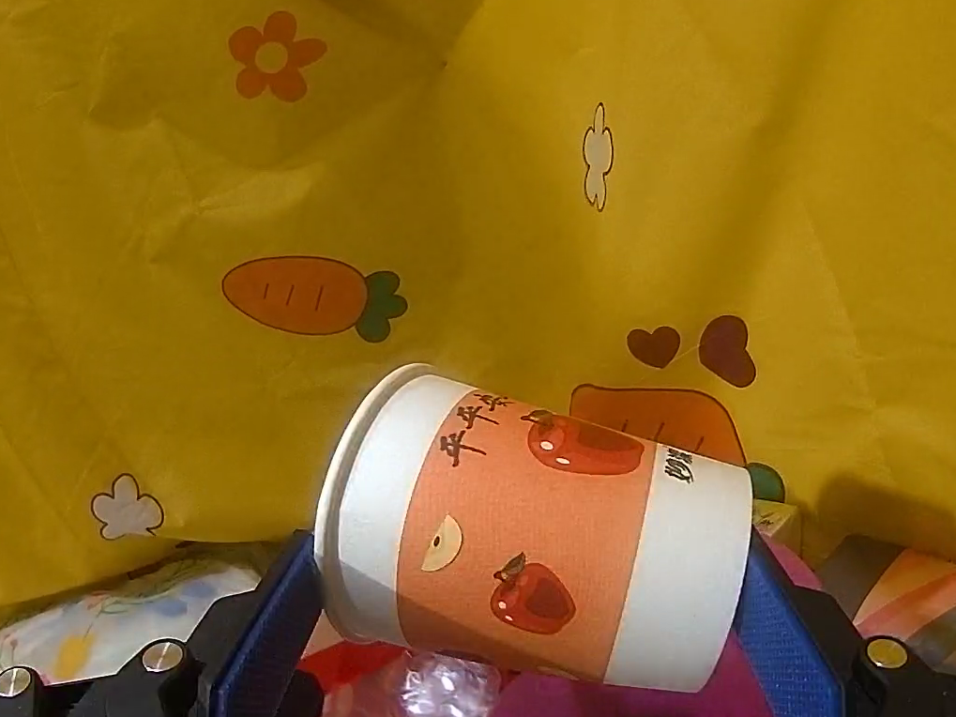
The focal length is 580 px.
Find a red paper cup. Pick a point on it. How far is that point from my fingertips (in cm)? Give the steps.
Where the fingertips would meet: pixel (524, 550), depth ≈ 12.9 cm
Red paper cup: pixel (506, 531), depth ≈ 10.5 cm
Ahead = object depth - fingertip depth = 10.5 - 12.9 = -2.4 cm
Right of the fingertips ≈ -0.4 cm
Down from the fingertips ≈ -1.1 cm
Distance = √(ahead² + right² + down²) = √((-2.4)² + (-0.4)² + (-1.1)²) = 2.7 cm
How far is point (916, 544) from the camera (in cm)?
28.7
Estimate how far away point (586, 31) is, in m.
0.330
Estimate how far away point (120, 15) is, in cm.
34.0
